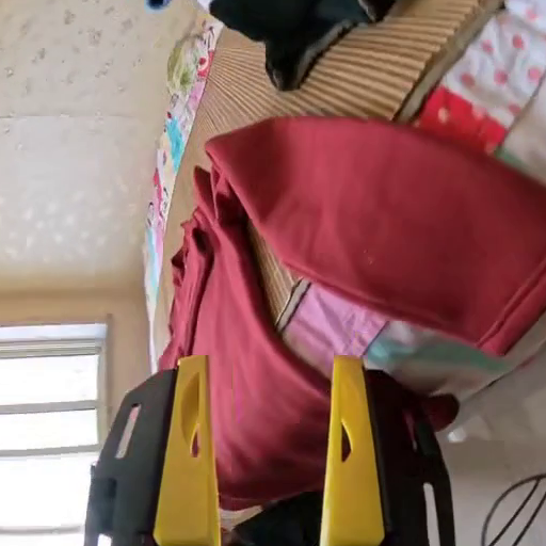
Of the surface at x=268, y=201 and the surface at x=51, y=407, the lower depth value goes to the surface at x=268, y=201.
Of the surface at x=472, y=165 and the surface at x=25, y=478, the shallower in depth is the surface at x=472, y=165.
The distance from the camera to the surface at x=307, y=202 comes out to 25.4 cm.
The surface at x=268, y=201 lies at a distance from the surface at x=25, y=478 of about 221.8 cm.
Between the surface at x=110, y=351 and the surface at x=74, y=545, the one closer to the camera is the surface at x=74, y=545.
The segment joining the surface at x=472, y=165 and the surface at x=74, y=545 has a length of 220.8 cm.
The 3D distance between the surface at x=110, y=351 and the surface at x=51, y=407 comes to 59.3 cm.
